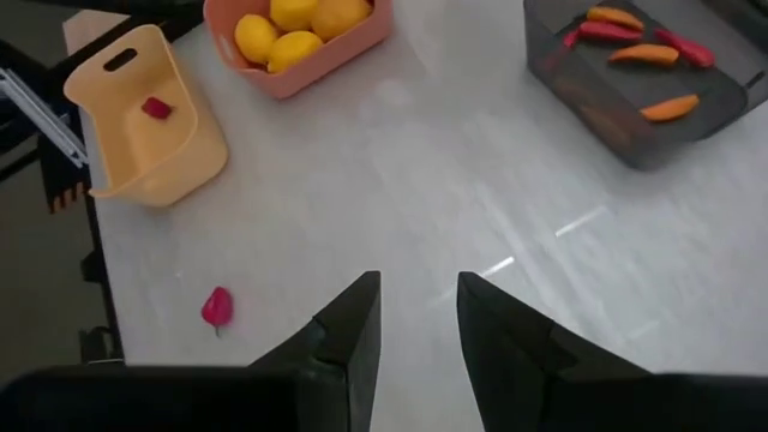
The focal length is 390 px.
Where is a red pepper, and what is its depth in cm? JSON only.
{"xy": [697, 54], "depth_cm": 35.2}
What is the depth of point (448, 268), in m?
0.37
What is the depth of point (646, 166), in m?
0.34
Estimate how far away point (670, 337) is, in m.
0.31
